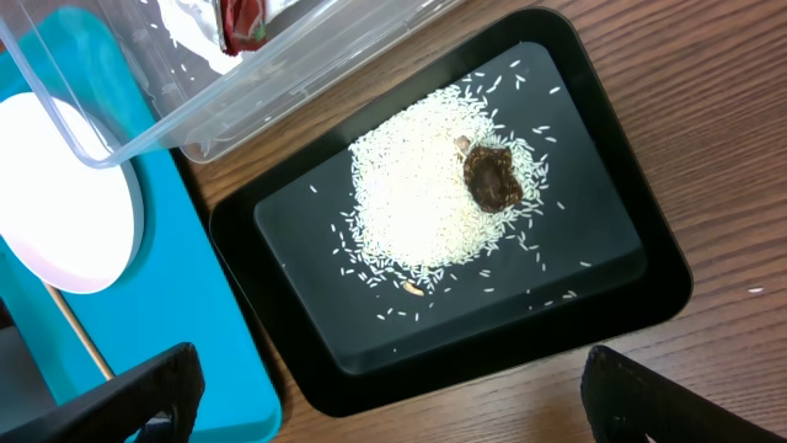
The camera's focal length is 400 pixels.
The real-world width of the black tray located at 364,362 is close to 27.8 cm.
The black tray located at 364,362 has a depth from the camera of 33.2 cm.
